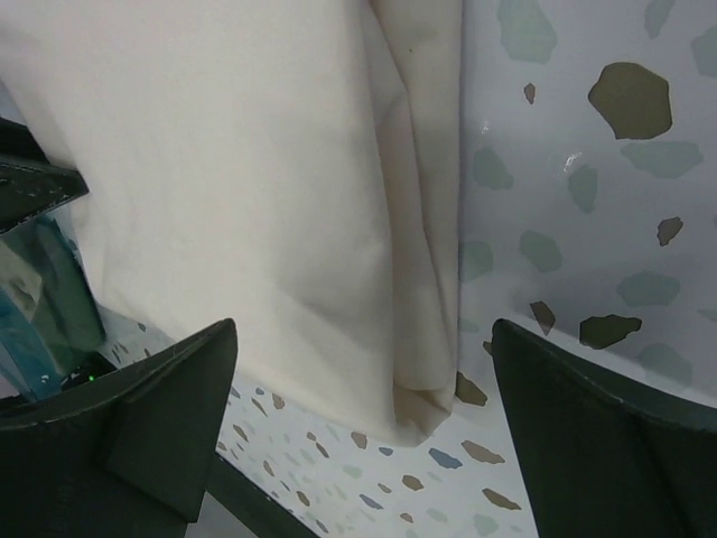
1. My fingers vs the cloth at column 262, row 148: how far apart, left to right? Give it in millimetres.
33 millimeters to the left
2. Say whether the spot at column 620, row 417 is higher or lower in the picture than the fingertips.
Lower
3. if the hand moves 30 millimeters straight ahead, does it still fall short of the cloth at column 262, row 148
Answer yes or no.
Yes
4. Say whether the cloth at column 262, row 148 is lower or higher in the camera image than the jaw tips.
Higher
